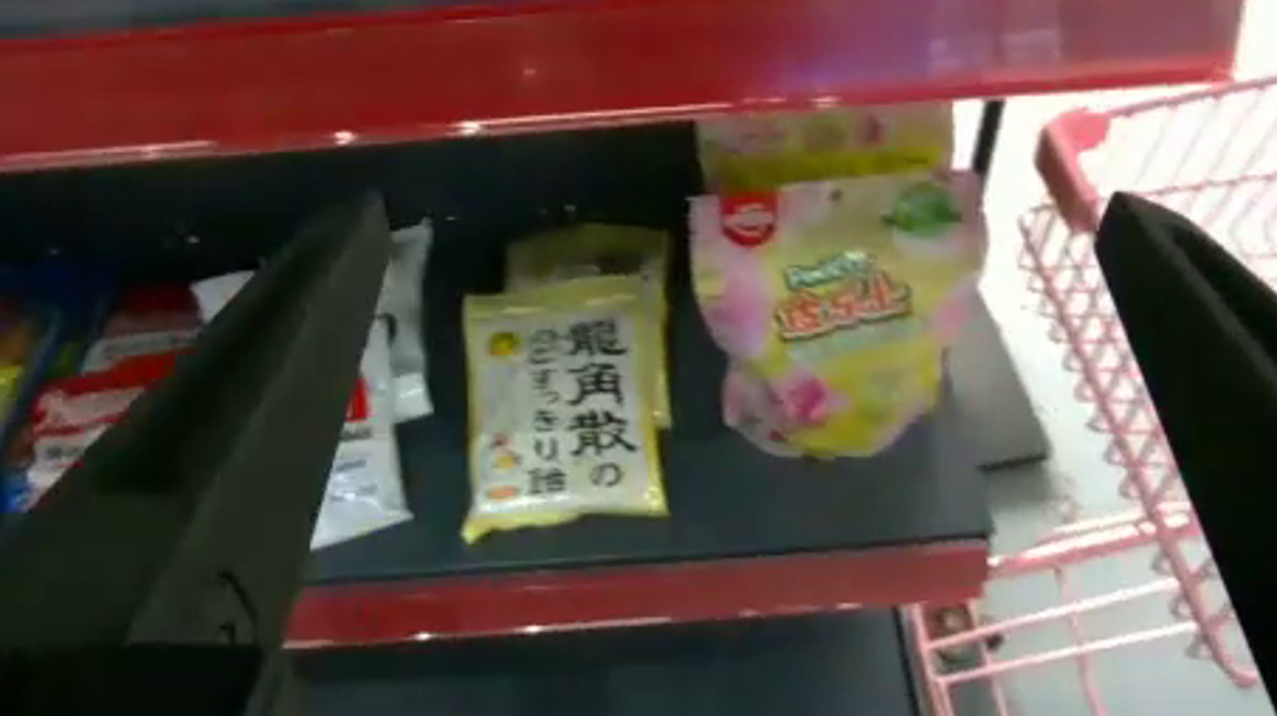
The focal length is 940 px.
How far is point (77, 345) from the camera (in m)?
0.718
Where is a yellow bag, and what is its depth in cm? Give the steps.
Location: (562, 339)
Edge pixels: (472, 408), (666, 408)
Size in the image = 666 - 472 = 194 px
Actual size ≈ 13.3 cm
Distance = focal length × actual size / size in the image = 940 × 13.3 / 194 = 64.4 cm
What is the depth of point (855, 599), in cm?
59.5
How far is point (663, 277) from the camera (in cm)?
71.9
